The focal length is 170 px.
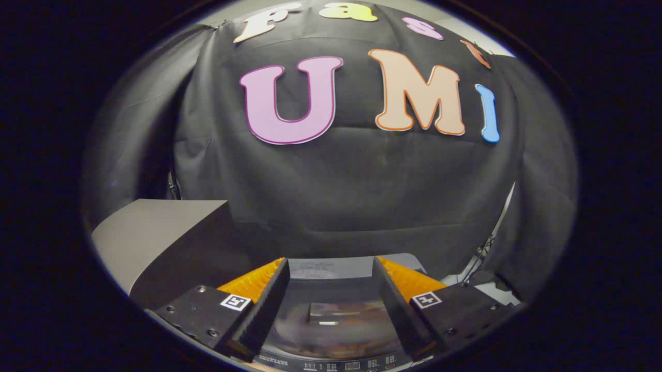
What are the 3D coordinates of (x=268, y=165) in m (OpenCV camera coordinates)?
(-0.199, -0.097, 0.478)

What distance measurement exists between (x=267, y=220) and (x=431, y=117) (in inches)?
25.89

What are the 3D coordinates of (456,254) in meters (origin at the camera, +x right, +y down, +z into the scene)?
(0.619, 0.361, 0.641)

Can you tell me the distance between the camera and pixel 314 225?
1.803 feet

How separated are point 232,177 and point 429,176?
65.0 cm

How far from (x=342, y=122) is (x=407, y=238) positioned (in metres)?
0.507

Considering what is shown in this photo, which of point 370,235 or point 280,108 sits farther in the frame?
point 370,235

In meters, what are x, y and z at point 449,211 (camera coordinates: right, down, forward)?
(0.433, 0.081, 0.534)

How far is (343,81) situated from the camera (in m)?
0.368

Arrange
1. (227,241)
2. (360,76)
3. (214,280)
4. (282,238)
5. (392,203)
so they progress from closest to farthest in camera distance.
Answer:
(214,280)
(227,241)
(360,76)
(392,203)
(282,238)

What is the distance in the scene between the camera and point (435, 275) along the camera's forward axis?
0.693 metres

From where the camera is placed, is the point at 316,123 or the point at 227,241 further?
the point at 316,123

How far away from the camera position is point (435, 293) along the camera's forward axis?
0.064m

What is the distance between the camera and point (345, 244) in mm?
579

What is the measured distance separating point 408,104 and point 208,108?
0.650m

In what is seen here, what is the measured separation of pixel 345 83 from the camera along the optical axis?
0.371 meters

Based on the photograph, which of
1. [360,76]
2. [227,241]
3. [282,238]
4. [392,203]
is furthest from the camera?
[282,238]

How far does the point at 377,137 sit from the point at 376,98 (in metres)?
0.128

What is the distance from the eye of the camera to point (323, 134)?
17.09 inches

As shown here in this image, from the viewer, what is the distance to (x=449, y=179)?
48.3cm

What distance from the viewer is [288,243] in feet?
1.939

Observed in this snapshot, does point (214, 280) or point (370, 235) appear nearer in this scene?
point (214, 280)

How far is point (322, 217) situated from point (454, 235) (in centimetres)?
57.5
